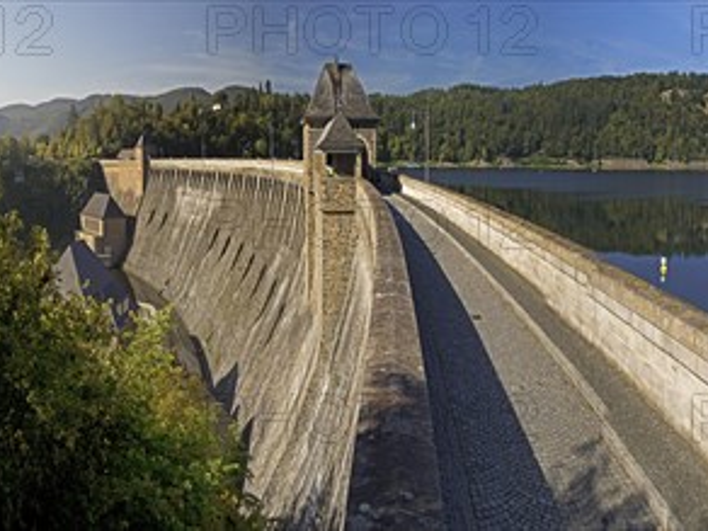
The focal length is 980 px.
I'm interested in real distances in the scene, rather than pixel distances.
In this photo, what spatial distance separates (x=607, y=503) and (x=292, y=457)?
332 inches

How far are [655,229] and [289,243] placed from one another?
33833 mm

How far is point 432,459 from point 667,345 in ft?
13.1

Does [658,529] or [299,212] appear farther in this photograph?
[299,212]

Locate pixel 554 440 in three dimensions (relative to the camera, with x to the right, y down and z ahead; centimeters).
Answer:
(187, 163, 903)

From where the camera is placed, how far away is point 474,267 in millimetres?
19315

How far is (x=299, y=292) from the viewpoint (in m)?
26.3

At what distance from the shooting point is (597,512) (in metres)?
7.46

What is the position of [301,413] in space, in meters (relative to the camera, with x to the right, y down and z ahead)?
(-0.86, 2.49, 16.63)

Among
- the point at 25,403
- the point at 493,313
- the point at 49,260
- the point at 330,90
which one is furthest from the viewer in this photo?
the point at 330,90

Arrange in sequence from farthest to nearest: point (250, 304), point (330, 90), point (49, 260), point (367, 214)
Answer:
point (330, 90) > point (250, 304) > point (367, 214) > point (49, 260)

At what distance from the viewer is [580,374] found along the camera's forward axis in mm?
10904

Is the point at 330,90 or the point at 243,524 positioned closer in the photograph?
the point at 243,524

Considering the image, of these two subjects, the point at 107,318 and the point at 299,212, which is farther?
the point at 299,212

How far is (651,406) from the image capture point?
9717mm

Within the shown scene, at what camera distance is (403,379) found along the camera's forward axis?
322 inches

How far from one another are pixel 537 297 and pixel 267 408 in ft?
27.9

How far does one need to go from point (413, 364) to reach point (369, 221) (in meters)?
10.7

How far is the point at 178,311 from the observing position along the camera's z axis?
45.0m

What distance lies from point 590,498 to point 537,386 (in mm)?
3038

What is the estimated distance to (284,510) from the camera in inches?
540

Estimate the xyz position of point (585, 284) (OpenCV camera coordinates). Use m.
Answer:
(3.10, 0.26, 12.90)

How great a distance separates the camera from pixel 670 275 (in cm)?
4379
